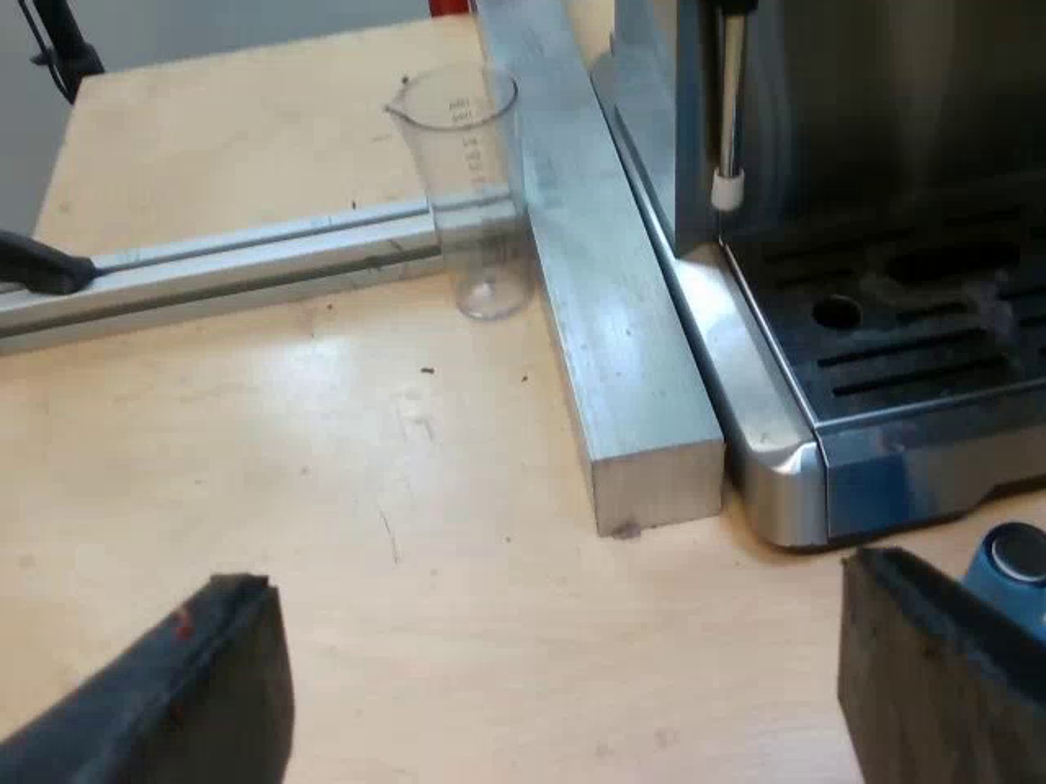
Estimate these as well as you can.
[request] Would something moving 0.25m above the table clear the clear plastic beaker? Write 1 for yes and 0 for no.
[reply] 1
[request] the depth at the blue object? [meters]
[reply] It's roughly 0.299m from the lens.
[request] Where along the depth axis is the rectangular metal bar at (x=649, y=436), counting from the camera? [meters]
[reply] Depth: 0.371m.
